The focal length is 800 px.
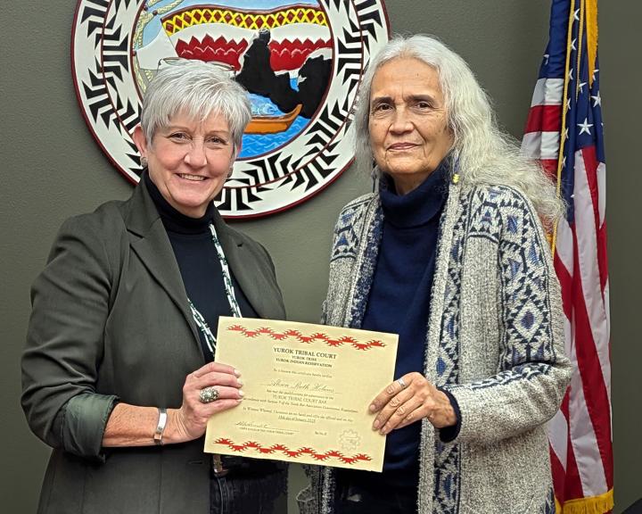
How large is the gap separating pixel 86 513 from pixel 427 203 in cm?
98

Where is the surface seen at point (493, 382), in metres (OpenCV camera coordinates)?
(0.35, 0.25, 1.60)

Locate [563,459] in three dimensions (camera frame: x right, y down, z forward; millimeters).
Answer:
(815, 678, 2676)

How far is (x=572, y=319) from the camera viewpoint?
8.78 feet

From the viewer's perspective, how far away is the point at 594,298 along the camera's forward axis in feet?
8.83

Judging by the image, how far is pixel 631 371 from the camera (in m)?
3.11

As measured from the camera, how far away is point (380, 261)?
1.91 metres

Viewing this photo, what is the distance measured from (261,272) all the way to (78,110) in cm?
128

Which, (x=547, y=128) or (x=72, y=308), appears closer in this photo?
(x=72, y=308)

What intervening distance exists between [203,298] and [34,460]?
1544mm

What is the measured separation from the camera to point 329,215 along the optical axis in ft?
9.94

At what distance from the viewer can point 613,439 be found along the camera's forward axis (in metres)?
3.12

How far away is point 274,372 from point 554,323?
0.58 metres

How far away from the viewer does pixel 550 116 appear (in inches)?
106

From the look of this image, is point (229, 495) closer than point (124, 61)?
Yes

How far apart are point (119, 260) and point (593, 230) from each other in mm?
1667

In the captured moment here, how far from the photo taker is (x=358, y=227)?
2.00 m

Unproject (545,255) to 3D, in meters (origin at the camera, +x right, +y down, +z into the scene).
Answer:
(0.47, 0.00, 1.66)

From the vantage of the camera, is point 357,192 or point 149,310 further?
point 357,192

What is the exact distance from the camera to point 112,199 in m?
2.95

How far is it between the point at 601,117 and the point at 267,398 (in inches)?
70.1
